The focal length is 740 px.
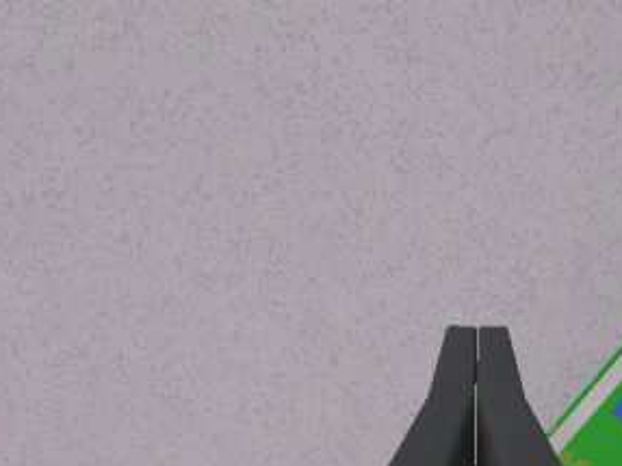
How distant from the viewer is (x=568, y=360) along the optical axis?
0.206 metres

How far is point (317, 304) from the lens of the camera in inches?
8.27

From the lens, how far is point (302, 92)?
7.52 inches

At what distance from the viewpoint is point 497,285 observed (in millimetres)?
201

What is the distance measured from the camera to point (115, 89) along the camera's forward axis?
0.647 feet
